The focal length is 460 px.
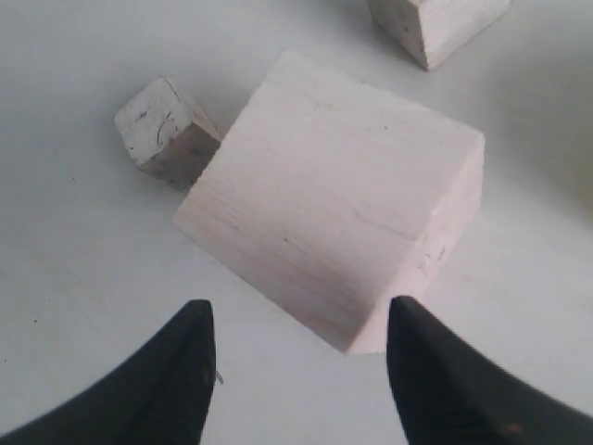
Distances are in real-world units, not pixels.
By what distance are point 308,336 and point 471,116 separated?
5.13 inches

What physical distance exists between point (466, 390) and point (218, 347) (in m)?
0.179

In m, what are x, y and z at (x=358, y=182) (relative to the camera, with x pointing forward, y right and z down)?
(0.144, 0.020, -0.007)

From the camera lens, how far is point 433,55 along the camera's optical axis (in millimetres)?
220

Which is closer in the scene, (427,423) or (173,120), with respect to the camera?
(427,423)

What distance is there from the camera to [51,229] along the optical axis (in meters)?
0.300

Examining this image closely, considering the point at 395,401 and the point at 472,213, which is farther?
the point at 472,213

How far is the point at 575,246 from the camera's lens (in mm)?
188

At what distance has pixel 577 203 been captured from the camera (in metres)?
0.192

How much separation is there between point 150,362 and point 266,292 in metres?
0.065

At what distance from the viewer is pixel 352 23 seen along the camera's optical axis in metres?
0.255

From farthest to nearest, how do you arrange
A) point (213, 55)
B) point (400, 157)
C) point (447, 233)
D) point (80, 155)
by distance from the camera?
point (80, 155), point (213, 55), point (447, 233), point (400, 157)

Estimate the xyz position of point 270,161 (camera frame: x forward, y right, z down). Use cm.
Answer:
(15.7, -0.9, -1.5)

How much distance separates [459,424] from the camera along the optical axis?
7.3 cm

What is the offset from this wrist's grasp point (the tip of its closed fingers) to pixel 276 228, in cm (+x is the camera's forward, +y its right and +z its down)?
(3.0, -0.8, -2.6)

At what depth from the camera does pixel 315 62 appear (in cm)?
16.2

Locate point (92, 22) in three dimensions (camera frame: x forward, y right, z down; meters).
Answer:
(0.340, -0.150, -0.134)

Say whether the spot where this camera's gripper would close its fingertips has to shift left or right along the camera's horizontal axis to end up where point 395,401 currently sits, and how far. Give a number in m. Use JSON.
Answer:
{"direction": "right", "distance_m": 0.023}

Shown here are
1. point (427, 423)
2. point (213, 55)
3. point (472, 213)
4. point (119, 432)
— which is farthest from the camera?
point (213, 55)

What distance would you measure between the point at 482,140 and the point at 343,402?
0.132 meters

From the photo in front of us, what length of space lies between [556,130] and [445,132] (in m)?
0.094

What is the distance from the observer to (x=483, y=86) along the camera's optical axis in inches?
8.60

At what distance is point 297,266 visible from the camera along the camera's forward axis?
14.5cm

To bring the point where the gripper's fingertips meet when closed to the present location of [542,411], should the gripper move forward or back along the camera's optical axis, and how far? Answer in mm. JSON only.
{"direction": "back", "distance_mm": 52}

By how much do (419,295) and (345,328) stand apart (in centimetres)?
6.5

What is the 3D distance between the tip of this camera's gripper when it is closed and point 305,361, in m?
0.104

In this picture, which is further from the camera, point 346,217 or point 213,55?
point 213,55
